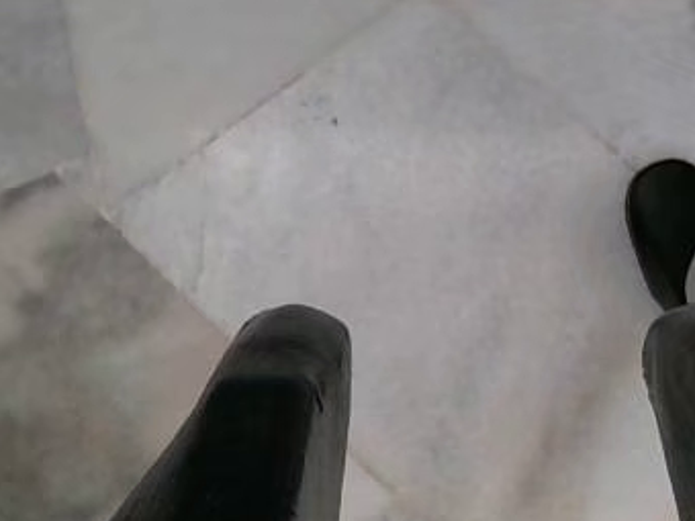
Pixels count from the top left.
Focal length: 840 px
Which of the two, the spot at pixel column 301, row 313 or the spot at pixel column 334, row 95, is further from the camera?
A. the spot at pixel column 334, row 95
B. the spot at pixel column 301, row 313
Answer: A
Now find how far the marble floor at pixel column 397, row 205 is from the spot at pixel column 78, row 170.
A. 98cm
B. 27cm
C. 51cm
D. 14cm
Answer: B
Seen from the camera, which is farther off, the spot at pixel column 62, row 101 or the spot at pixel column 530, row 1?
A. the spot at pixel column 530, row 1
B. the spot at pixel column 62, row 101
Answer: B
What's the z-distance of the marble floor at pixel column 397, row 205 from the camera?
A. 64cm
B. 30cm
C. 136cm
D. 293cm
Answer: A
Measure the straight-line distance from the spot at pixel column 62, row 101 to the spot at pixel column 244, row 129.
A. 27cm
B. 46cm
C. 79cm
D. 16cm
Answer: D
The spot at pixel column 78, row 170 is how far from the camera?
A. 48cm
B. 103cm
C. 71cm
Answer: C
